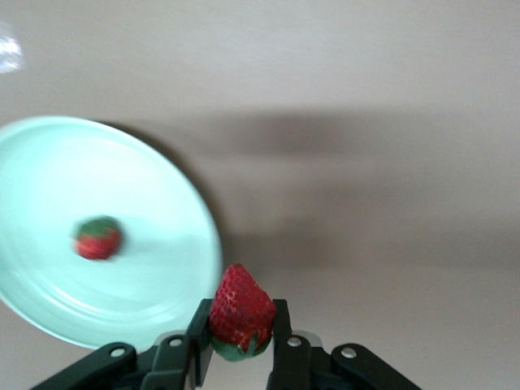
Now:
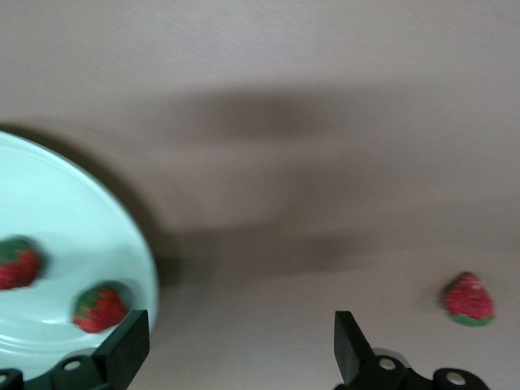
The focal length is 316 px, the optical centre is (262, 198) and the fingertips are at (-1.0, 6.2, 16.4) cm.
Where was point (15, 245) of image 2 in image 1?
[105, 223]
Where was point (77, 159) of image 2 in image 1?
[169, 156]
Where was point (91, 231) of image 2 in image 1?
[168, 219]
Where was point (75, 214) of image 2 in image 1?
[158, 203]
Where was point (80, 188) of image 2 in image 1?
[168, 179]
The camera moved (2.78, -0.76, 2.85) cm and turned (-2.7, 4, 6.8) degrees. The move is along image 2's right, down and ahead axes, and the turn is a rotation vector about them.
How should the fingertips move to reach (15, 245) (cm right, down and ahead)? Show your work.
Match in image 1: (105, 223)
Lens distortion: small
Corrected for the turn = (105, 223) rotated by (2.7, -4, -6.8) degrees = (81, 229)
Shift in x = 81 − 15 = 66 px
Pixels from centre = 81 − 262 = -181 px
Depth = (focal length × move right − pixels from centre × move ahead) ÷ shift = (316 × 2.78 − (-181) × 2.85) ÷ 66 = (878.48 − (-515.85)) ÷ 66 = 1394.33 ÷ 66 = 21.1 cm
Right of the camera ≈ -16.7 cm
Down from the camera ≈ 3.2 cm
Offset = (right, down, depth) − fingertips = (-16.7, 3.2, 21.1) − (-1.0, 6.2, 16.4) = (-15.7, -3.0, 4.7) cm
Between the fingers? no
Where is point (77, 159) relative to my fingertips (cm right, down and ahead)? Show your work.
Match in image 1: (169, 156)
Lens distortion: small
Corrected for the turn = (169, 156) rotated by (2.7, -4, -6.8) degrees = (138, 153)
Shift in x = 138 − 77 = 61 px
Pixels from centre = 138 − 262 = -124 px
Depth = (focal length × move right − pixels from centre × move ahead) ÷ shift = (316 × 2.78 − (-124) × 2.85) ÷ 61 = (878.48 − (-353.4)) ÷ 61 = 1231.88 ÷ 61 = 20.2 cm
Right of the camera ≈ -12.0 cm
Down from the camera ≈ -2.5 cm
Offset = (right, down, depth) − fingertips = (-12.0, -2.5, 20.2) − (-1.0, 6.2, 16.4) = (-11.0, -8.7, 3.8) cm
Between the fingers? no
